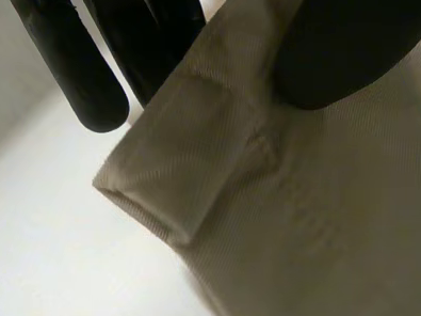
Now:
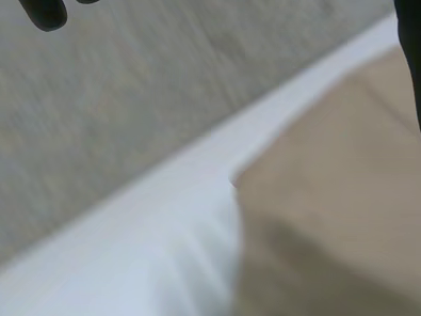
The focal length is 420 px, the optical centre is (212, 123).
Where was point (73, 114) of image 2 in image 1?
[17, 30]
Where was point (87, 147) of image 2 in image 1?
[39, 58]
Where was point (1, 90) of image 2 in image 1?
out of view
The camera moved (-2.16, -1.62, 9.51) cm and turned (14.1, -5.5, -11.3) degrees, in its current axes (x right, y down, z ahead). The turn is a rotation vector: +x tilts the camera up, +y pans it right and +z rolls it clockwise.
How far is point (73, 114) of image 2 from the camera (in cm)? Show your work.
Match in image 1: (17, 30)
Lens distortion: small
Corrected for the turn = (17, 30) rotated by (-14.1, 5.5, 11.3) degrees = (80, 106)
Parallax in y = 106 - 114 = -8 px, too small to triangulate
Depth by eye ≈ 59.2 cm
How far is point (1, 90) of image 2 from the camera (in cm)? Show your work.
Match in image 1: out of view, so can't triangulate
Depth by eye ≈ 56.1 cm
